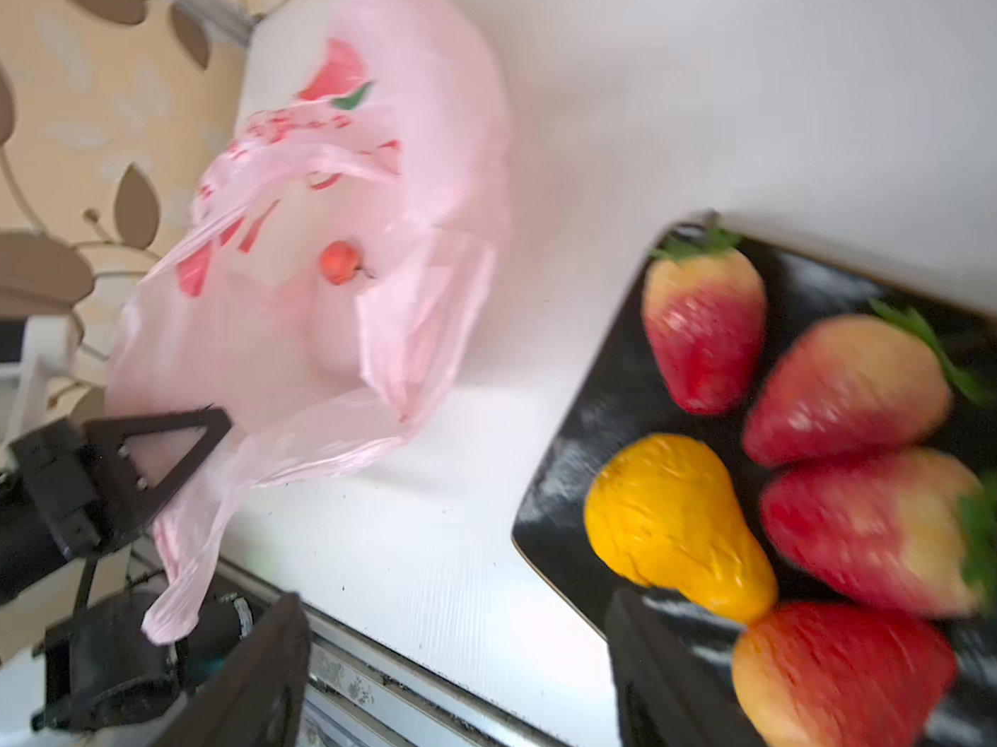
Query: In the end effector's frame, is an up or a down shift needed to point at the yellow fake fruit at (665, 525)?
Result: In the tool frame, pointing straight at the yellow fake fruit at (665, 525) requires the gripper to move down.
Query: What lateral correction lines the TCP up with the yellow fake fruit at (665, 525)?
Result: The left/right displacement of the yellow fake fruit at (665, 525) relative to the tool tip is 87 mm to the right.
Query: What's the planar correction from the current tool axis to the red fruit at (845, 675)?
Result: To line the gripper up with the red fruit at (845, 675) in its own frame, it should move 135 mm to the right and 81 mm down.
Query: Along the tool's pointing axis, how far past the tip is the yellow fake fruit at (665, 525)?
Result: The forward offset of the yellow fake fruit at (665, 525) from the gripper's fingertips along the tool axis is 80 mm.
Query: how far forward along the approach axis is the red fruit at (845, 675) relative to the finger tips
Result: Ignoring sideways offset, the red fruit at (845, 675) is ahead of the fingertips along the gripper's pointing direction by 36 mm.
